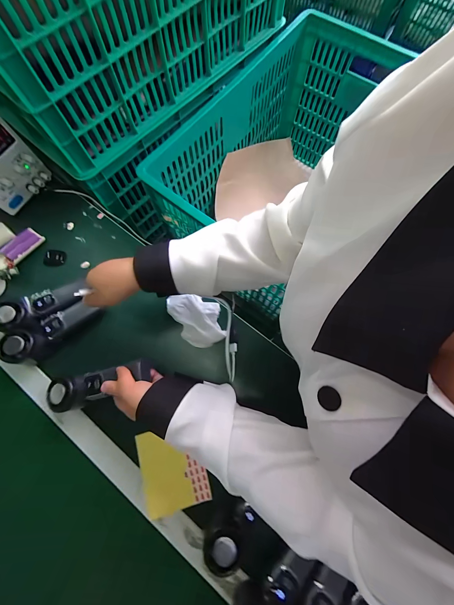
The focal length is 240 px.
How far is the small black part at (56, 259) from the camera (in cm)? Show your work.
Edges: (43, 258), (66, 258)
Real size ≈ 4.8 cm
Apparent size = 66 - 43 = 23 px
Distance = focal length × real size / apparent size = 240 × 4.8 / 23 = 50.1 cm
